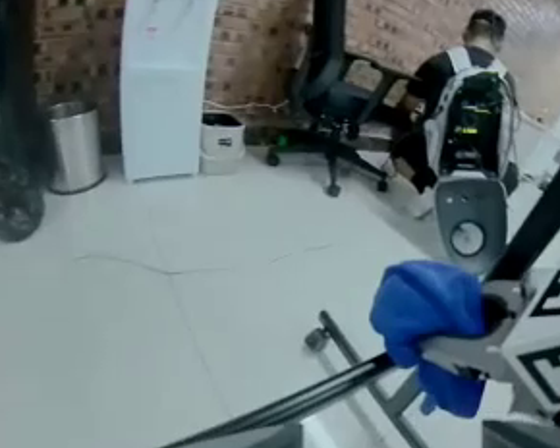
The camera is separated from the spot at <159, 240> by 0.899 m.
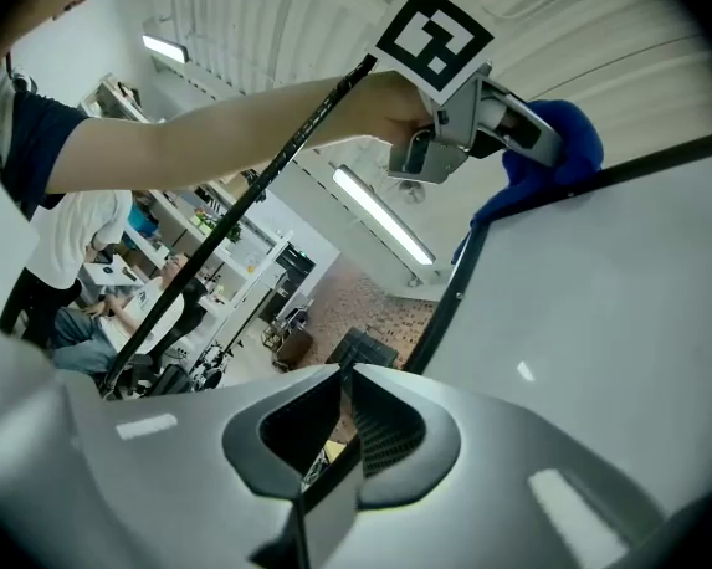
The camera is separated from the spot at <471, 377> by 0.100 m.
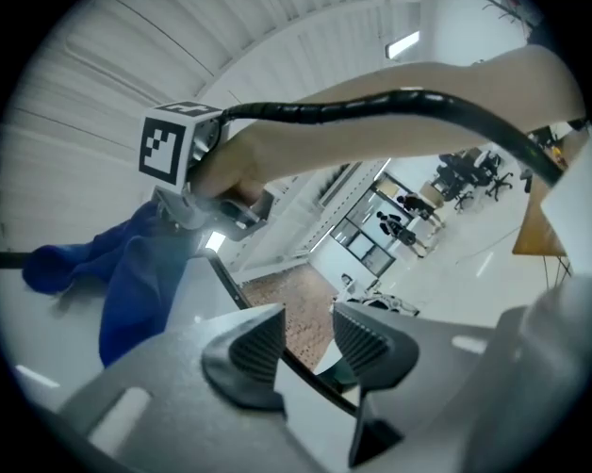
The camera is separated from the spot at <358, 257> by 4.863 m.
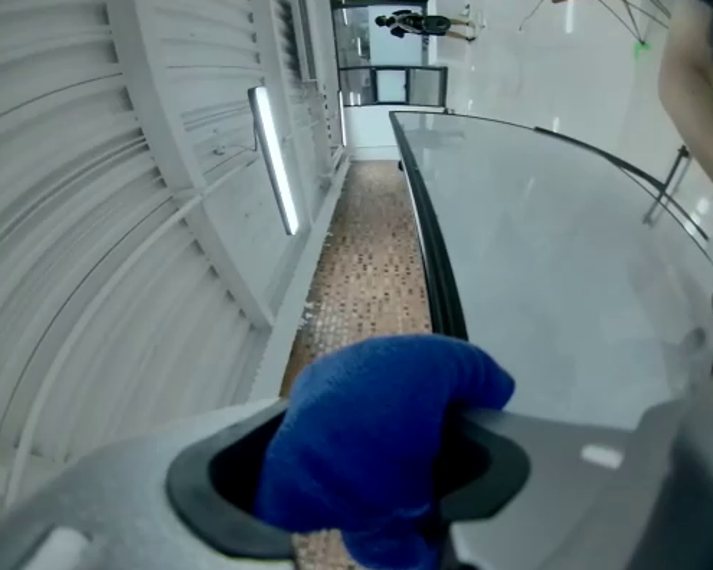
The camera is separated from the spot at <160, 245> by 0.886 m.
